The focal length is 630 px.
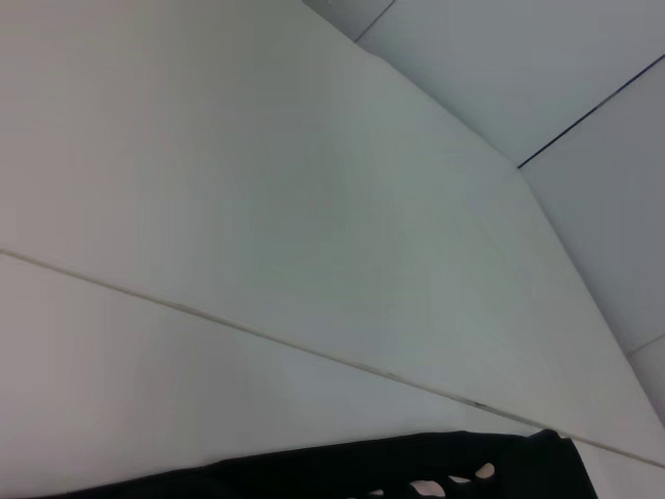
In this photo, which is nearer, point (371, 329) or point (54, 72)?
point (54, 72)

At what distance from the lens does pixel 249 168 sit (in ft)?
1.604

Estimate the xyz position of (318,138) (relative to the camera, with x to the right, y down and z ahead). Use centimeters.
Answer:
(-0.7, -11.2, 61.4)

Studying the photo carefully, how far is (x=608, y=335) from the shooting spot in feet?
3.025

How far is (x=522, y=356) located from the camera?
64.9 cm

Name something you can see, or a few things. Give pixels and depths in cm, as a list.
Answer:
- black shirt [417,467]: 40.4 cm

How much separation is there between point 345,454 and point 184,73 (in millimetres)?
320

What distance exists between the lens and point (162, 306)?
34.0 centimetres

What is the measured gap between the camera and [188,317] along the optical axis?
349 millimetres

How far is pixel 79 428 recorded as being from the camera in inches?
10.46

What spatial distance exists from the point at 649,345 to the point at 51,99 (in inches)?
33.68

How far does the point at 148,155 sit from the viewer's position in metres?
0.408

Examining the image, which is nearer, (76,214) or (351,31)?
(76,214)

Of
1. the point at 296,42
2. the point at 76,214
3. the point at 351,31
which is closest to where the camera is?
the point at 76,214

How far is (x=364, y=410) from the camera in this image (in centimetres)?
41.0

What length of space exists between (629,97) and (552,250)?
1.010ft

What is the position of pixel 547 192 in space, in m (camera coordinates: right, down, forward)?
(0.389, -0.107, 1.119)

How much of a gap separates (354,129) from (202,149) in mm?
274
